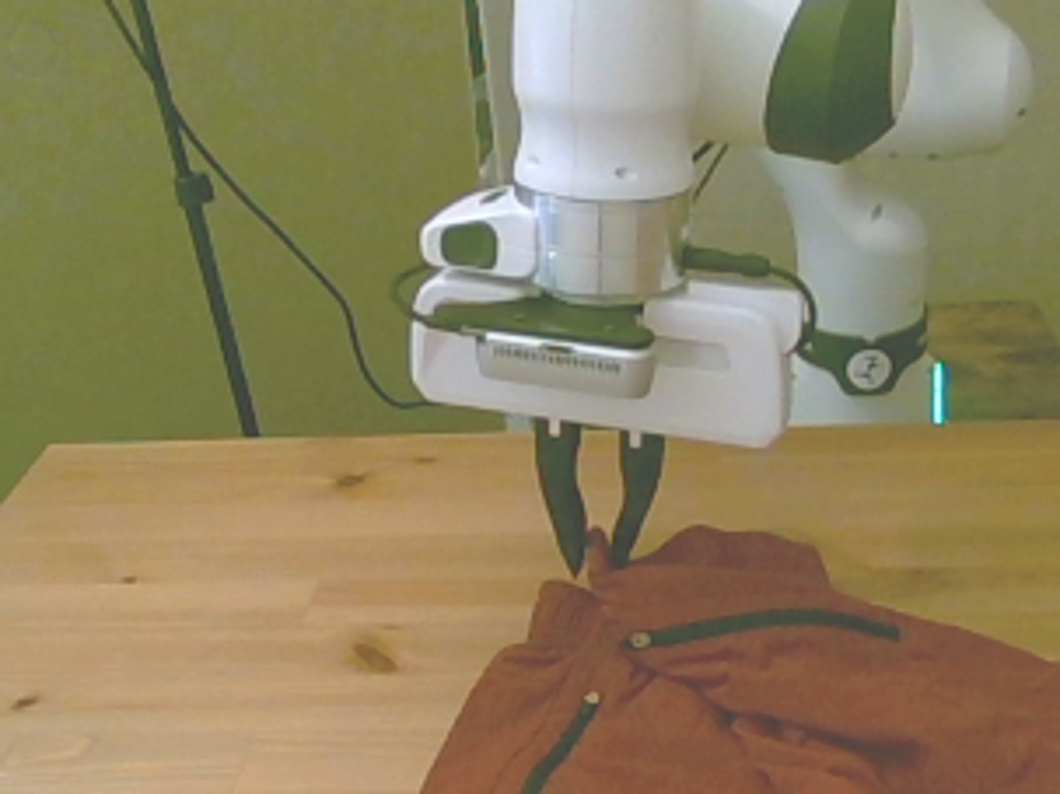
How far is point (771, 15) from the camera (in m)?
0.651
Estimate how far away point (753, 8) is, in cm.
65.3
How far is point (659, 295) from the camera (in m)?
0.671
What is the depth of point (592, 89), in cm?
60.3
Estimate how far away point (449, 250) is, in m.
0.669
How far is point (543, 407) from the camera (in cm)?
71.5
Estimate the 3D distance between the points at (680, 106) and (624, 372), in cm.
13.5
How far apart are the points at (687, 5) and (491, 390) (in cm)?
21.8
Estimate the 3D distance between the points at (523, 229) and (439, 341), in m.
0.093
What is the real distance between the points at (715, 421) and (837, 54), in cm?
18.4
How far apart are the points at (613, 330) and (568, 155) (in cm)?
9.6
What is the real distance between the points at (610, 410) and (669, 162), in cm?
13.2
